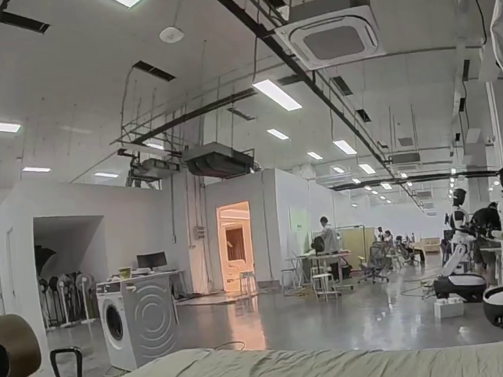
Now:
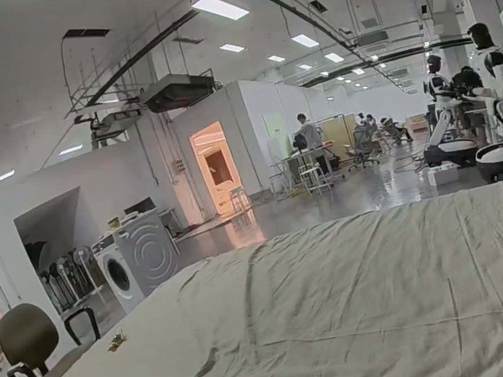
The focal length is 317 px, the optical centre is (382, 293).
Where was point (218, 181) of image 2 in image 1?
[232, 257]
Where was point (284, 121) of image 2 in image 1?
[307, 218]
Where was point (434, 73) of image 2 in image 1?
[457, 206]
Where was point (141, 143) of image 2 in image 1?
[172, 198]
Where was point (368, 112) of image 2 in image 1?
[387, 228]
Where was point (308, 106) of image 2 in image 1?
[333, 209]
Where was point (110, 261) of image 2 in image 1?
[110, 307]
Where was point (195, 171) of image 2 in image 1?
[213, 241]
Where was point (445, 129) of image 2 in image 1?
[458, 262]
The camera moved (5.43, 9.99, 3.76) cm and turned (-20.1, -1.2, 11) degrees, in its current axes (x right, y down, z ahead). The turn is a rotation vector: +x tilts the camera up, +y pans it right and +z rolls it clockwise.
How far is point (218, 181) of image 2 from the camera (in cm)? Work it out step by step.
In image 1: (232, 257)
Lens distortion: too large to triangulate
Depth by eye: about 696.4 cm
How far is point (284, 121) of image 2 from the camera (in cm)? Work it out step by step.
In image 1: (307, 218)
Lens distortion: too large to triangulate
Depth by eye: about 683.4 cm
